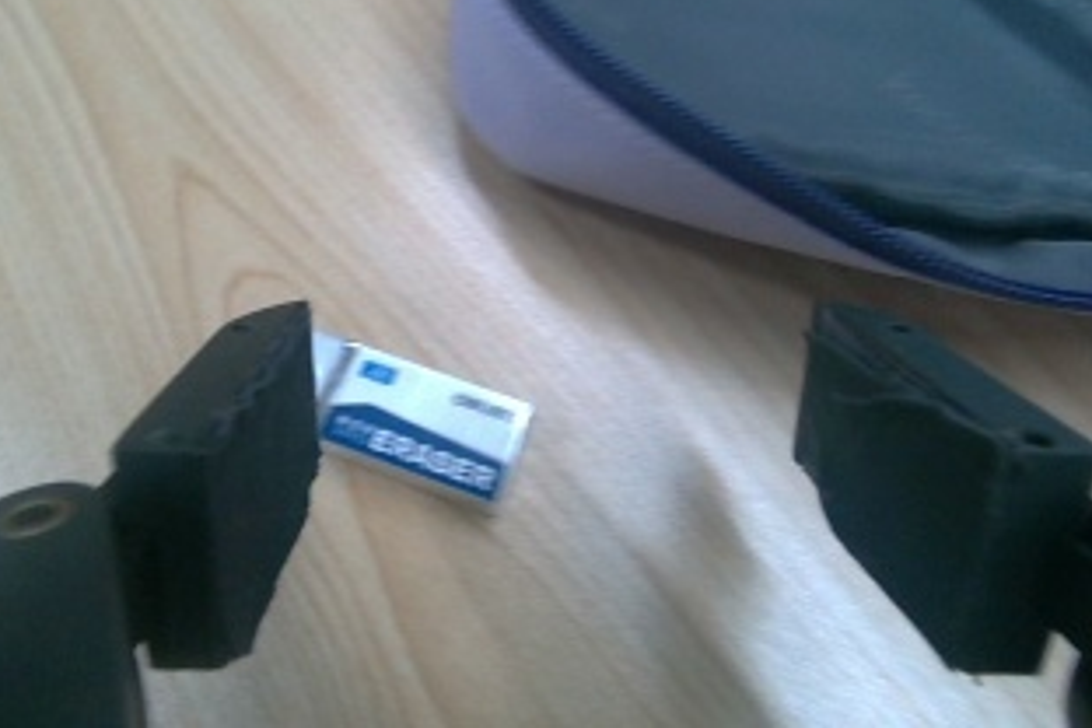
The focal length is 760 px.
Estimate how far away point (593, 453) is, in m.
0.13
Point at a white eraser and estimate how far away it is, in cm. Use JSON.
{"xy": [414, 421], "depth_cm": 12.1}
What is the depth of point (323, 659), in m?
0.12
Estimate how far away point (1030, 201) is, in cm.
13.1
